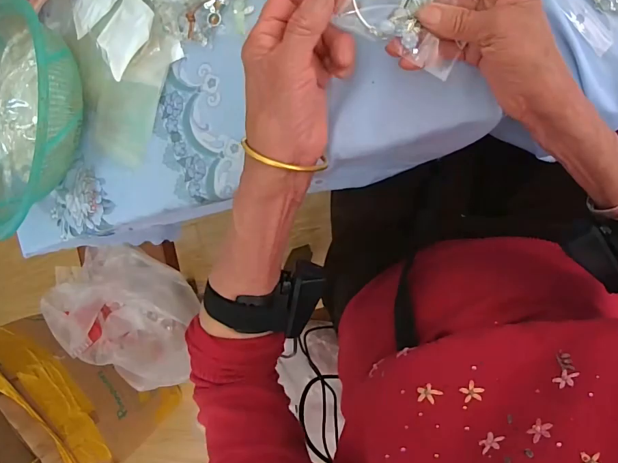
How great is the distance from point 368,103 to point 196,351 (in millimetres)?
243

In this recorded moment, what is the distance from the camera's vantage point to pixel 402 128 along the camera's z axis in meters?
0.30

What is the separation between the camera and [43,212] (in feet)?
1.44

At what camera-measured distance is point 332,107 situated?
0.31m

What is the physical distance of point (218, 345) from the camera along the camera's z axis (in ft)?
1.05

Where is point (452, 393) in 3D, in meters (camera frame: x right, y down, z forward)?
(0.089, 0.108, 0.246)

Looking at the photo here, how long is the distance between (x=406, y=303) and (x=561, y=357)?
0.538ft

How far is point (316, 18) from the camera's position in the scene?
0.23m

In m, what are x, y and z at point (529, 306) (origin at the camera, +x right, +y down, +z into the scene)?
(0.188, 0.070, 0.324)

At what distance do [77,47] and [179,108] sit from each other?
0.514 ft

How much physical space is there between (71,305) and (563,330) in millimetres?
665

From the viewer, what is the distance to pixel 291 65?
0.780ft

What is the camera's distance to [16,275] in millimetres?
1610

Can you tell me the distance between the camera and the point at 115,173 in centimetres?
39.1

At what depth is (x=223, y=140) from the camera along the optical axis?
347 mm

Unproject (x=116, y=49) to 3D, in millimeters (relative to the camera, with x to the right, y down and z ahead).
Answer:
(-186, -160, 335)
